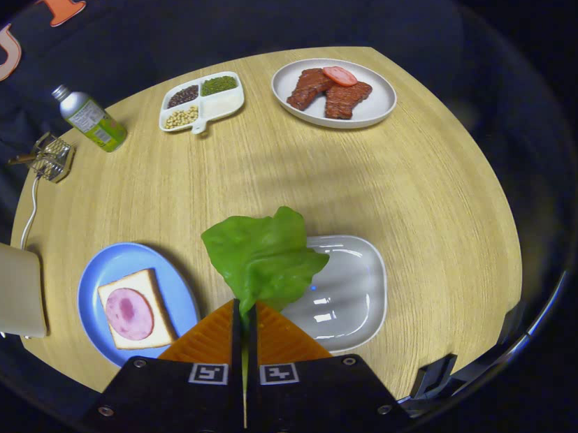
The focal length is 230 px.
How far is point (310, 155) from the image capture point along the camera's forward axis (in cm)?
28.3

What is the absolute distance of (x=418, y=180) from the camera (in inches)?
10.03

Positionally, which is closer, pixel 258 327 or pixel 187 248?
pixel 258 327

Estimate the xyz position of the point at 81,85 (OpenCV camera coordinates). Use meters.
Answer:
(-0.559, -0.437, 0.333)

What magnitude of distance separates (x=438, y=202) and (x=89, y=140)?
709 mm

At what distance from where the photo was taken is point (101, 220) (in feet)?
0.921

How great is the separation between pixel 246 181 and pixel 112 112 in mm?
492

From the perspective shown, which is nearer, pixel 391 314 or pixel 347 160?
pixel 391 314

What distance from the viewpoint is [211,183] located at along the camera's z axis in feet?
0.927

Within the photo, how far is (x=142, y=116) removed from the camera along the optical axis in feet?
1.213

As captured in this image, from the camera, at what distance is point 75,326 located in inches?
8.34

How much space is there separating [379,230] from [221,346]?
205mm

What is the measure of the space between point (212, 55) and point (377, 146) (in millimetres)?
458

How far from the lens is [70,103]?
196 mm

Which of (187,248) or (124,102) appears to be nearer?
(187,248)

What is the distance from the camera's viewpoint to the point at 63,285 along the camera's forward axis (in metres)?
0.239

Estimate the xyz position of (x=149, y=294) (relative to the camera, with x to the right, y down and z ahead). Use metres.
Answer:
(-0.152, 0.104, 0.211)

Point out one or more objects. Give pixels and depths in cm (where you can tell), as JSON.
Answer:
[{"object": "white cord", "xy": [32, 214]}, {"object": "grey tray", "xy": [351, 293], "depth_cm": 21.3}, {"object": "bottle", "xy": [93, 119], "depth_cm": 25.2}, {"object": "small wire rack", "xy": [49, 157]}, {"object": "white divided dish", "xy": [203, 101], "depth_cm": 33.4}, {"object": "wooden table", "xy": [421, 188], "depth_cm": 25.1}]
